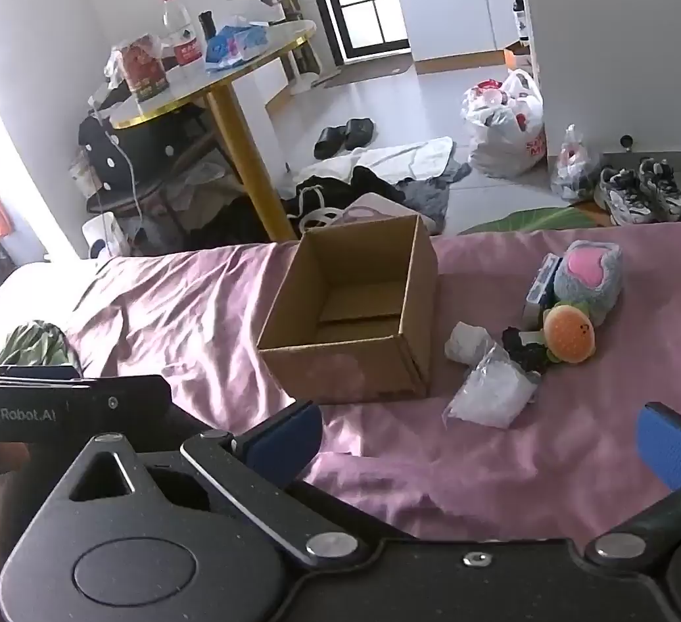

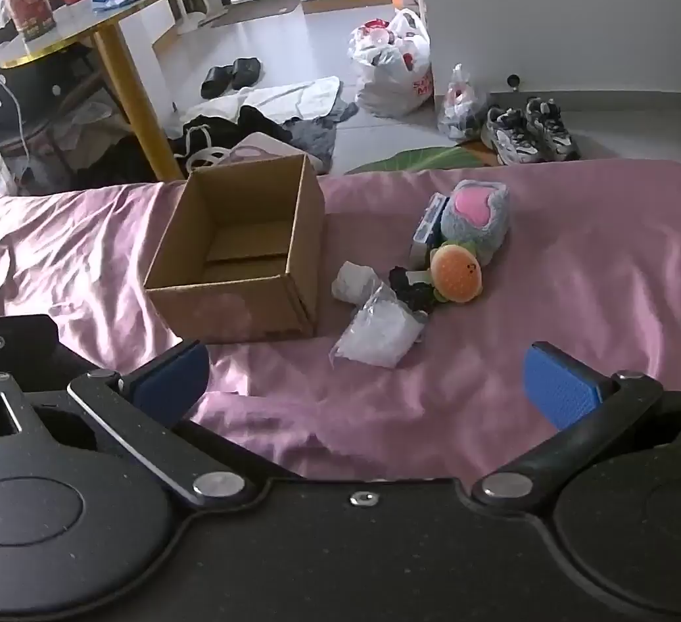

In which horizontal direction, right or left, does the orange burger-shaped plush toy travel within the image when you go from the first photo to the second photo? left
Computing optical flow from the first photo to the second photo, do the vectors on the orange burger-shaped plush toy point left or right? left
